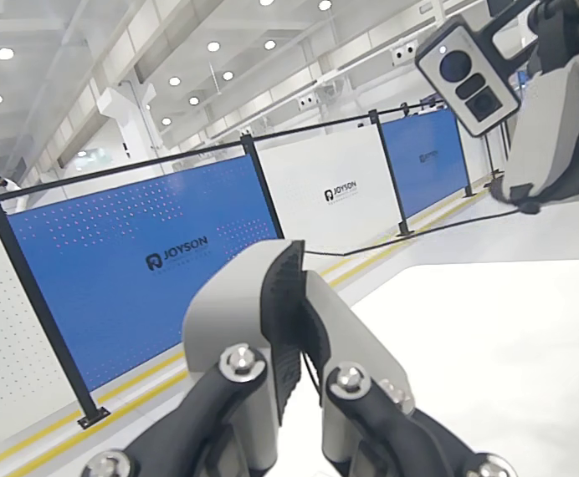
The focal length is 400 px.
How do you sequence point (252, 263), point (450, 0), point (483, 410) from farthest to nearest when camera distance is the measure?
point (450, 0) → point (483, 410) → point (252, 263)

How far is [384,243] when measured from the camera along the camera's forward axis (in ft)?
11.639

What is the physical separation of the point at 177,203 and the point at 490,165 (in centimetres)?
329.9

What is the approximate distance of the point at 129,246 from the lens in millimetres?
2120

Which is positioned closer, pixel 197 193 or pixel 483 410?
pixel 483 410

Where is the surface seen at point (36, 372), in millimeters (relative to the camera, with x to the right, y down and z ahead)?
(-1181, 623, 1790)

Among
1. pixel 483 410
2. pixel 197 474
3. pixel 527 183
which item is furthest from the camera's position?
pixel 483 410

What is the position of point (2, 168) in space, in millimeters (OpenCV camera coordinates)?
(-4277, -1060, 5949)

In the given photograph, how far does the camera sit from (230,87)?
5.924m

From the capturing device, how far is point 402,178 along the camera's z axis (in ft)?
11.969

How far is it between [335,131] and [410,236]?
3.641 feet

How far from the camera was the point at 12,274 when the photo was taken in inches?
69.37

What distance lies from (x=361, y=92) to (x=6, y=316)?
508.7 cm

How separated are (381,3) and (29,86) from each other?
451.3 centimetres

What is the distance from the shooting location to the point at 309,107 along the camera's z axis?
227.14 inches

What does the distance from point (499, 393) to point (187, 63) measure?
6.181m

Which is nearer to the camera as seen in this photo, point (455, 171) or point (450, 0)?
point (455, 171)

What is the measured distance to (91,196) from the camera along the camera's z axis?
202.8 centimetres

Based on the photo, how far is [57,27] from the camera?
14.646 ft

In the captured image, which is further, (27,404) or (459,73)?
(27,404)

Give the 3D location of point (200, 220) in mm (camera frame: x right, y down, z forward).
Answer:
(-525, -105, 2400)

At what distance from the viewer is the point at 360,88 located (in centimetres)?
563.0

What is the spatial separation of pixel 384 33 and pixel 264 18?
1.554 m
